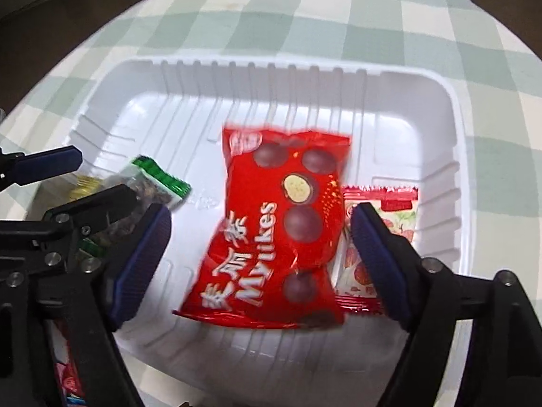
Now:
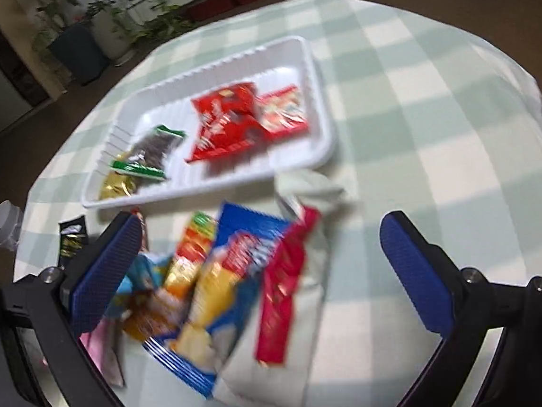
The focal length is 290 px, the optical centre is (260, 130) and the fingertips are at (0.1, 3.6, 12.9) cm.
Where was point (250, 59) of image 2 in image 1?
[343, 79]
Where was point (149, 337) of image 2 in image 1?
out of view
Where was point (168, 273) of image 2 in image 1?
out of view
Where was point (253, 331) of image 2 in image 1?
out of view
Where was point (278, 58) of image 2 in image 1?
[394, 97]
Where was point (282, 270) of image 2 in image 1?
out of view
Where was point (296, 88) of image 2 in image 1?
[417, 198]
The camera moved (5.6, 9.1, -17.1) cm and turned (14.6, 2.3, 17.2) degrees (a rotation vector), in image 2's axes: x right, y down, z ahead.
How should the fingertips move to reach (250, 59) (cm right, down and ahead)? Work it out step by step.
In image 1: (343, 79)
Lens distortion: small
With the camera's turn undone = (343, 79) rotated by (-14.6, -2.3, -17.2) degrees = (322, 133)
Disparity in y = 133 − 59 = 74 px
Pixels from centre = 133 − 130 = 3 px
Depth = (focal length × move down − pixels from centre × move ahead) ÷ disparity = (290 × 9.1 − 3 × (-17.1)) ÷ 74 = (2639 − (-51.3)) ÷ 74 = 2690.3 ÷ 74 = 36.4 cm
Right of the camera ≈ -1.3 cm
Down from the camera ≈ -9.1 cm
Offset = (right, down, depth) − fingertips = (-1.3, -9.1, 36.4) − (0.1, 3.6, 12.9) = (-1.4, -12.7, 23.5) cm
Between the fingers? no
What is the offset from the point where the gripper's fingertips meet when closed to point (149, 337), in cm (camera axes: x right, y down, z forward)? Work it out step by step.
In image 1: out of view, so can't triangulate
Depth by eye ≈ 15.3 cm
Right of the camera ≈ -7.7 cm
Down from the camera ≈ 14.4 cm
Offset = (right, down, depth) − fingertips = (-7.7, 14.4, 15.3) − (0.1, 3.6, 12.9) = (-7.8, 10.8, 2.4) cm
Between the fingers? no
